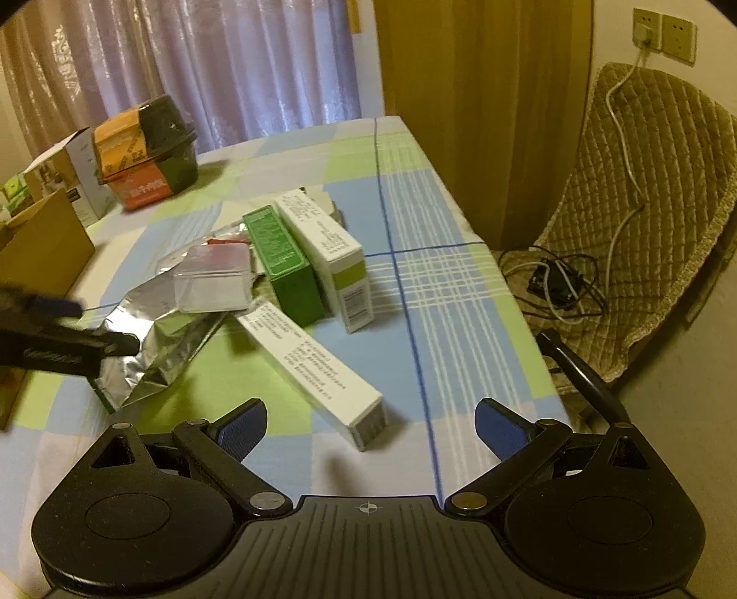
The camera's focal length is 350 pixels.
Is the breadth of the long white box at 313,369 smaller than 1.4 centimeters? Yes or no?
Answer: No
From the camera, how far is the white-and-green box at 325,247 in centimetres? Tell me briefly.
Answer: It's roughly 22.3 centimeters from the lens.
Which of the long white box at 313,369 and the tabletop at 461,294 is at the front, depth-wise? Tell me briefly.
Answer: The nearer one is the long white box.
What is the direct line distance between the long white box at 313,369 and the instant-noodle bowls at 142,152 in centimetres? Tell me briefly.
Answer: The distance is about 48.3 centimeters.
